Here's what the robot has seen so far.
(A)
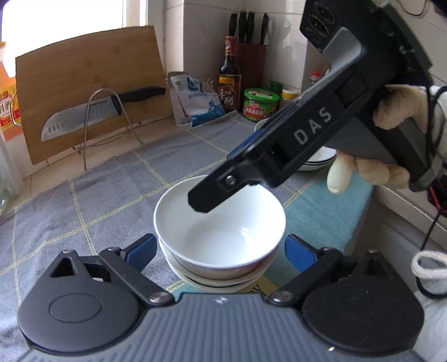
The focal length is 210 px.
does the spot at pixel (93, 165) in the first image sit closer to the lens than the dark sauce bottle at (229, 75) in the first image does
yes
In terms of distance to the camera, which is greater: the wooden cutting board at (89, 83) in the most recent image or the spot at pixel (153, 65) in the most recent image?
the spot at pixel (153, 65) in the most recent image
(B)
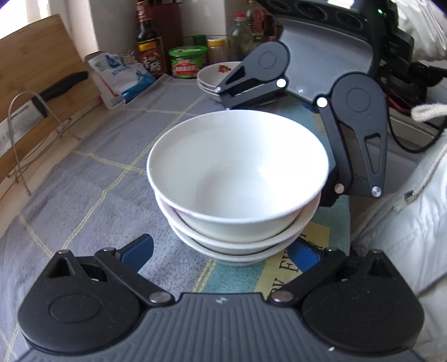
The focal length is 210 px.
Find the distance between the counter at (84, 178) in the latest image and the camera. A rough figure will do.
0.25 meters
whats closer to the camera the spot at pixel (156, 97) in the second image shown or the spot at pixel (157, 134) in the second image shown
the spot at pixel (157, 134) in the second image shown
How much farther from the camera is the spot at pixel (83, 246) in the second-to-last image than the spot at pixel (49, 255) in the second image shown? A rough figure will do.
0.07 meters
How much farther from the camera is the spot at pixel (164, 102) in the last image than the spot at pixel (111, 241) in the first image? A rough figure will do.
0.15 meters
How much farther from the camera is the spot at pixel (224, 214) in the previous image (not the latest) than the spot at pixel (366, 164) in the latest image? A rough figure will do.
0.10 meters
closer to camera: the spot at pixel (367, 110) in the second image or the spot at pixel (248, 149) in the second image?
the spot at pixel (367, 110) in the second image
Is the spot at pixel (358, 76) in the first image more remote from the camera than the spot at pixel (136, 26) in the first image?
no
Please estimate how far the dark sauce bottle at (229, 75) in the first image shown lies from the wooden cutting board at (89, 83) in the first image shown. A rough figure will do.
0.37 meters
